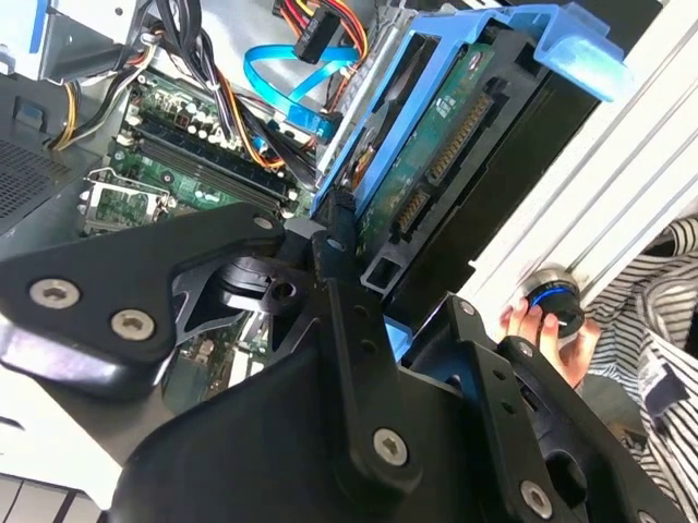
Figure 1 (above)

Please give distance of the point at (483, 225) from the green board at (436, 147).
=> 1.0 in
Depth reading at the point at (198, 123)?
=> 14.2 in
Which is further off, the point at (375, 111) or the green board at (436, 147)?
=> The point at (375, 111)
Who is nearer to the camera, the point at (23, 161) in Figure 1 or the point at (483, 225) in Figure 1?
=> The point at (483, 225) in Figure 1
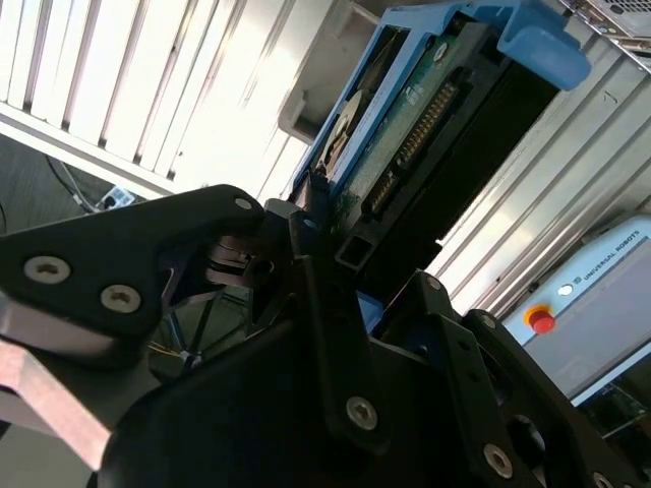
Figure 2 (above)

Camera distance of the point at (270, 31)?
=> 15.5 in
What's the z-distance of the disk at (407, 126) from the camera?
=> 4.5 in
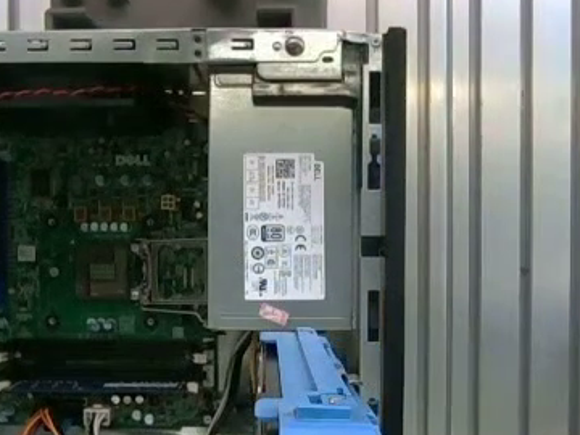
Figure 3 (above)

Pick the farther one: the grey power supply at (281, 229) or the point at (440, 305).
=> The point at (440, 305)
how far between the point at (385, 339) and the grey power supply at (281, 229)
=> 3.1 in
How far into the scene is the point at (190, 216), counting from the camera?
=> 18.8 in
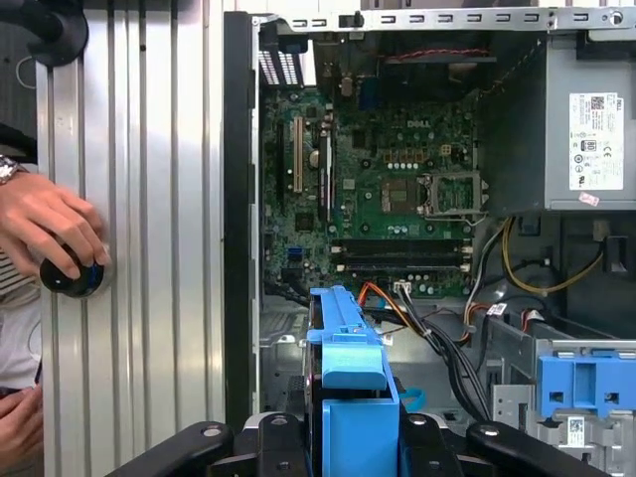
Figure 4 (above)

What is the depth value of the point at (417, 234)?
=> 18.1 in
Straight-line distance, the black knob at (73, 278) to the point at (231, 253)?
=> 9.7 in
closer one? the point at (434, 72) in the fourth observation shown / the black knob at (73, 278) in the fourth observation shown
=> The point at (434, 72) in the fourth observation shown
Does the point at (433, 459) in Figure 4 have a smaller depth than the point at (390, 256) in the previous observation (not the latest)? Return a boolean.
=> True
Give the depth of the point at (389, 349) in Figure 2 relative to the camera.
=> 3.6 in
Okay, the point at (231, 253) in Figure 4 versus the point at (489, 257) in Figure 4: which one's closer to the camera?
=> The point at (231, 253) in Figure 4
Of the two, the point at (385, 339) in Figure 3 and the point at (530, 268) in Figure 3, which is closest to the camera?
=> The point at (385, 339) in Figure 3
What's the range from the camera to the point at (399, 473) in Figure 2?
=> 2.6 in
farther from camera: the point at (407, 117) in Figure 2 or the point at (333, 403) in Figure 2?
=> The point at (407, 117) in Figure 2
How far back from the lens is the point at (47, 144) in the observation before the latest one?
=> 18.9 in
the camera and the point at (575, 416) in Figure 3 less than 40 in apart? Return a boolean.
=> True
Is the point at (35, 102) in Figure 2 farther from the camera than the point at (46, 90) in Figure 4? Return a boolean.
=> False
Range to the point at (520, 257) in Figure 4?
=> 18.3 in
